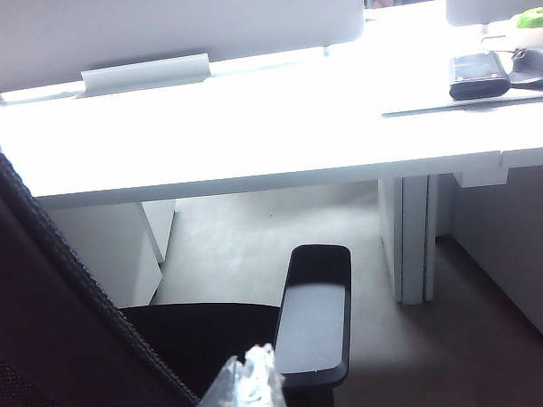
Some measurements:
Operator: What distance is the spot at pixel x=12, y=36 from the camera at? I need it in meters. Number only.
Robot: 1.189
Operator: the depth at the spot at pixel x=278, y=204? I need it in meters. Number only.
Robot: 1.953
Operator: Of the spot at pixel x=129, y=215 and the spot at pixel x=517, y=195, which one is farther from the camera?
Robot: spot at pixel x=129, y=215
